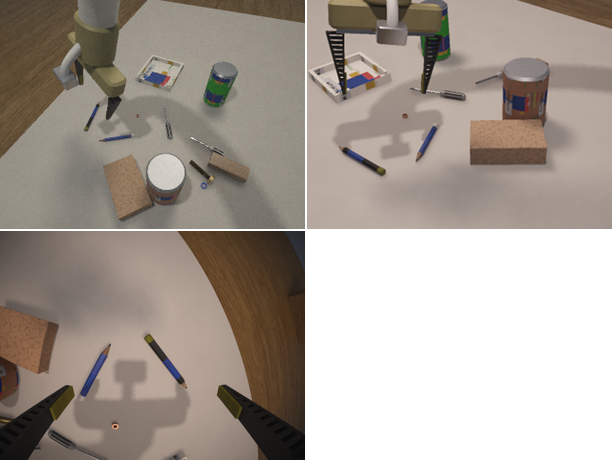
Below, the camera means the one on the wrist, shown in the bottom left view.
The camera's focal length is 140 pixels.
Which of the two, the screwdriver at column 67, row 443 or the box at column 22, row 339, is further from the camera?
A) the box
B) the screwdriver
B

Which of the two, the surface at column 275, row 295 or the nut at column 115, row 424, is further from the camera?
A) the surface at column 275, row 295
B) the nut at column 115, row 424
A

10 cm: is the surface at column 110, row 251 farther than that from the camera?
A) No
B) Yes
B

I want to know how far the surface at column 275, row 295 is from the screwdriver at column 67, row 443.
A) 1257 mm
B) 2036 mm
B

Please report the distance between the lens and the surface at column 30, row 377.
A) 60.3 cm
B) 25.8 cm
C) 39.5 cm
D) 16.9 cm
D

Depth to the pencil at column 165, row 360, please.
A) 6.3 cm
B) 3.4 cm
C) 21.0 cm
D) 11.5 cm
C

